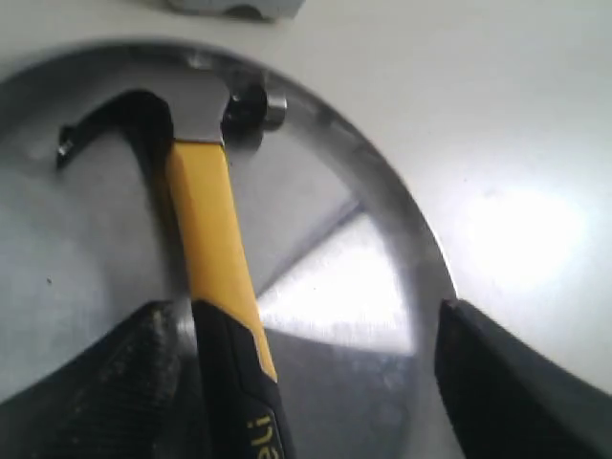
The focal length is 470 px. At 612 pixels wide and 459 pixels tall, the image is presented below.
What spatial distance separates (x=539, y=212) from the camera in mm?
385

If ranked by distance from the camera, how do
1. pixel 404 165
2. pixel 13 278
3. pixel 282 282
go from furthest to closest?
pixel 404 165
pixel 282 282
pixel 13 278

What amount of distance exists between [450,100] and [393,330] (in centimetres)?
20.5

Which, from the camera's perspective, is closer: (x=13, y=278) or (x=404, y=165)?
(x=13, y=278)

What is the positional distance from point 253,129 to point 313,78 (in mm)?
69

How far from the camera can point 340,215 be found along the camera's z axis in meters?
0.265

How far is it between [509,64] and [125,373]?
46.5 cm

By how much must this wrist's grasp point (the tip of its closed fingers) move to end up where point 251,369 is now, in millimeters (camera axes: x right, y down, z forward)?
(-21, 28, 55)

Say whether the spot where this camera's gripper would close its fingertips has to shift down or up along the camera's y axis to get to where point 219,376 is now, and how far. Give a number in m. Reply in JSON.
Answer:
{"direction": "down", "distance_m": 0.029}

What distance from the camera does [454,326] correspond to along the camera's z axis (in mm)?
106

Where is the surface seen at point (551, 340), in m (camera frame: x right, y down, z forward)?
(0.172, 0.092, 0.330)

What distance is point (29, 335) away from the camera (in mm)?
166

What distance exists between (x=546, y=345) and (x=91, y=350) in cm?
31.9

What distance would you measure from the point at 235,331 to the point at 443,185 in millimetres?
204

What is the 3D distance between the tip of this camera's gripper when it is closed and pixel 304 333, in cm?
11.1

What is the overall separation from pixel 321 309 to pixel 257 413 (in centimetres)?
7.8

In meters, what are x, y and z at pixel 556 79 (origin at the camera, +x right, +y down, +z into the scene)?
(0.266, -0.136, 0.502)

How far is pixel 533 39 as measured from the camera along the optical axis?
50.7 cm

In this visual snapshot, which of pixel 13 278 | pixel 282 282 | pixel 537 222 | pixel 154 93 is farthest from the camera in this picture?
pixel 537 222

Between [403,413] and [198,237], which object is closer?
[198,237]

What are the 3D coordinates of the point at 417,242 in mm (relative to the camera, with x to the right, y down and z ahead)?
(66, 20, 276)

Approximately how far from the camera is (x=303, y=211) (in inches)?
9.96

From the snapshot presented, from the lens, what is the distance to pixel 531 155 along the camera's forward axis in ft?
1.355

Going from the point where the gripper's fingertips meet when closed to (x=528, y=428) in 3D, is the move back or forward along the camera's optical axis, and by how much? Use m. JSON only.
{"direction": "back", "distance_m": 0.043}

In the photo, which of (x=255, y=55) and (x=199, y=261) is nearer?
(x=199, y=261)

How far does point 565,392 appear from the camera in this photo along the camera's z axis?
0.076 meters

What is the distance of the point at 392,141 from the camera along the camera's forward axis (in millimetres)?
318
